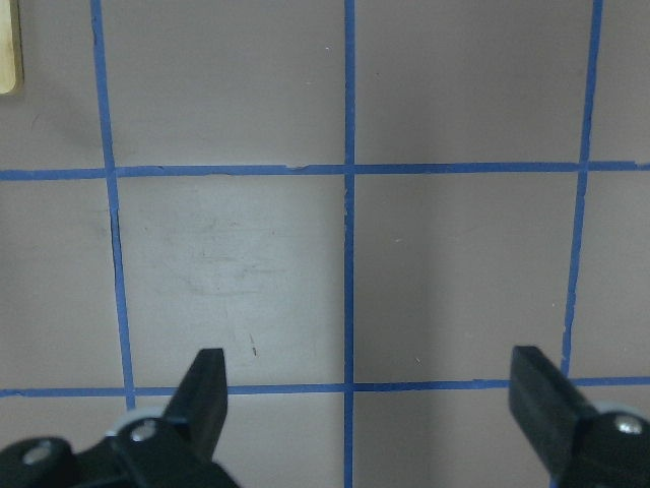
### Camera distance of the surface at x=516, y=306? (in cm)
49.9 cm

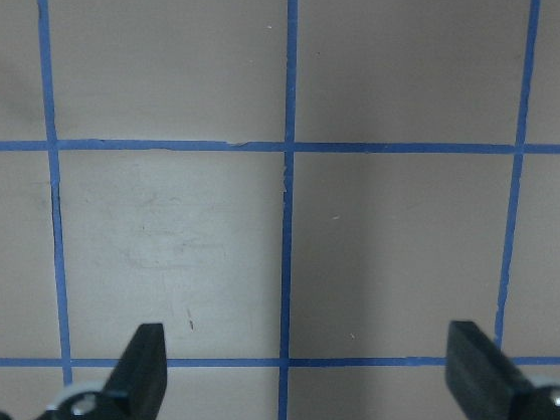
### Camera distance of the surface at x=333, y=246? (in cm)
49.3 cm

